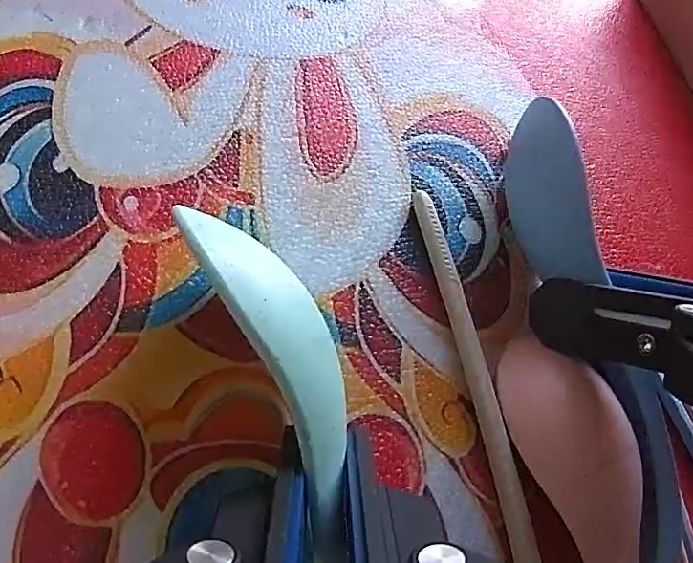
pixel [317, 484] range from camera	10.3 cm
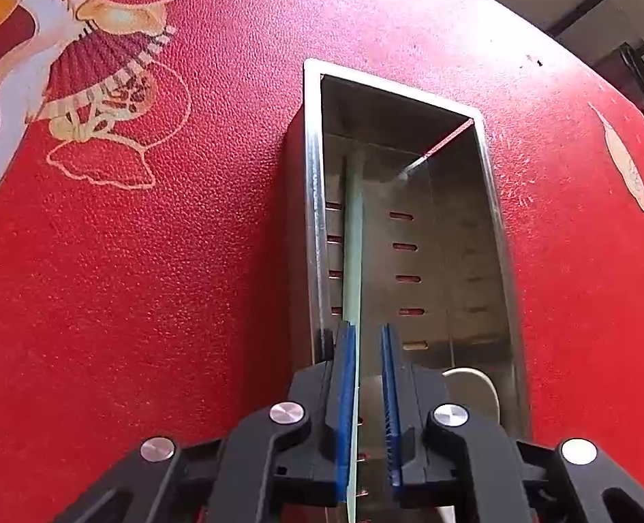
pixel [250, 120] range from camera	18.5 cm
